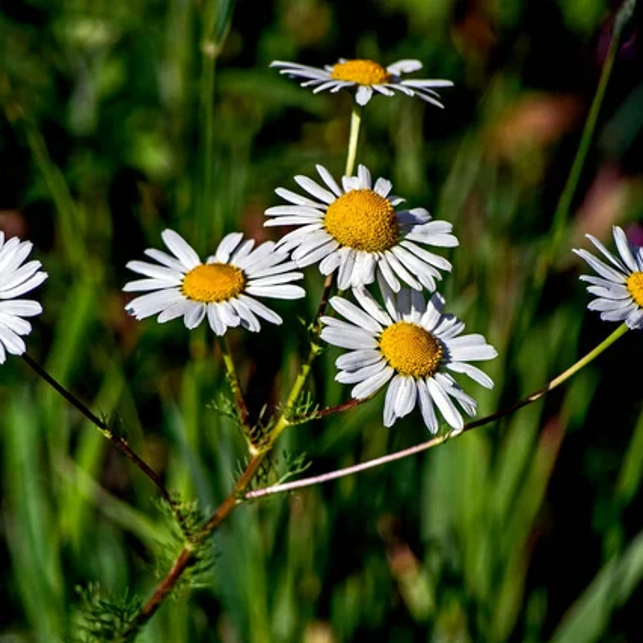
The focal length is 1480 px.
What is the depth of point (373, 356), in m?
0.227
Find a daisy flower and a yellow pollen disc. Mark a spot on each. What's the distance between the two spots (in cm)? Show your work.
Daisy flower: at (361, 231), depth ≈ 23.0 cm
Yellow pollen disc: at (363, 221), depth ≈ 23.1 cm
Gap across the image ≈ 0.2 cm
Depth gap = 23.1 - 23.0 = 0.1 cm
Distance = √(gap across the image² + depth gap²) = √(0.2² + 0.1²) = 0.2 cm
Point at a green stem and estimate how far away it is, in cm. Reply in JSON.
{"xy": [441, 438], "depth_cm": 22.8}
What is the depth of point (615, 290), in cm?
23.4
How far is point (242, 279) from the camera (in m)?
0.238
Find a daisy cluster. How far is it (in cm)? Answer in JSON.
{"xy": [272, 270], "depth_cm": 23.7}
